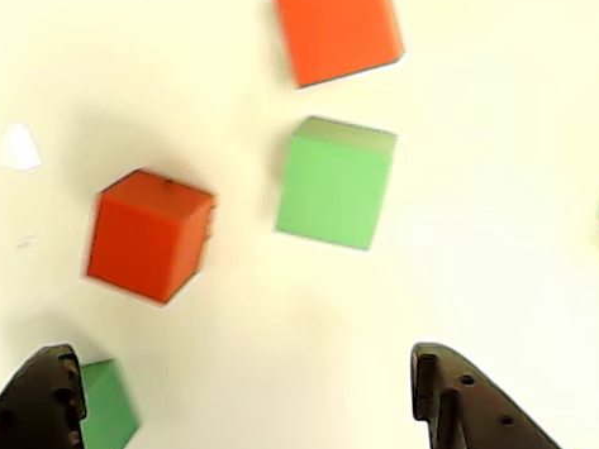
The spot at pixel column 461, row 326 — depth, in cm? The depth is 17.4 centimeters.
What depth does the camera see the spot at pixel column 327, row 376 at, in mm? Its depth is about 187 millimeters.
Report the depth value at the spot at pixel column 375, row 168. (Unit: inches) Looks like 5.7 inches.
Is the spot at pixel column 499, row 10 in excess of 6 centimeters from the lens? yes
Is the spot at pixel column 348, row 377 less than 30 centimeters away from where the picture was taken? yes
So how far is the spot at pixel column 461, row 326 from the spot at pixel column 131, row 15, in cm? I get 11.8 centimeters.
